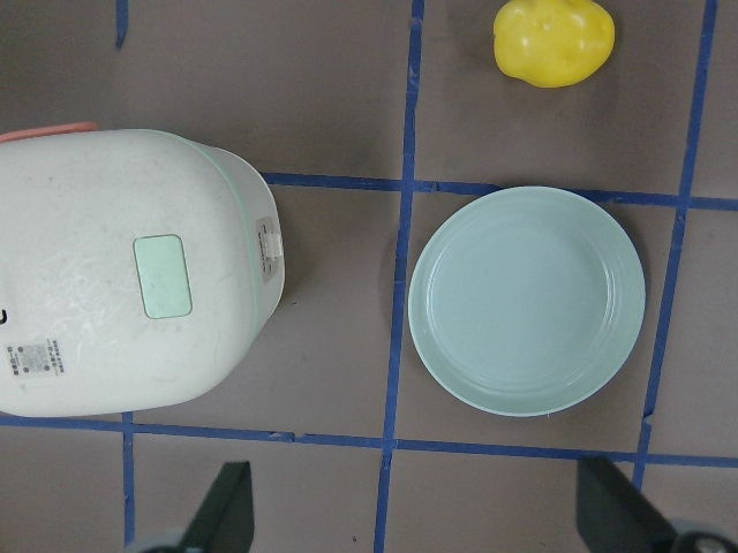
depth to the spot at pixel (144, 23) = 44.4cm
point-to-point distance the spot at pixel (144, 23)–the spot at pixel (695, 365) = 57.1cm
the spot at pixel (580, 86) distance to camera = 44.7cm
depth reading for the spot at pixel (281, 323) = 48.7cm
the spot at pixel (396, 97) / the spot at pixel (281, 323) distance = 22.3cm
the spot at pixel (677, 262) distance to camera = 47.2cm
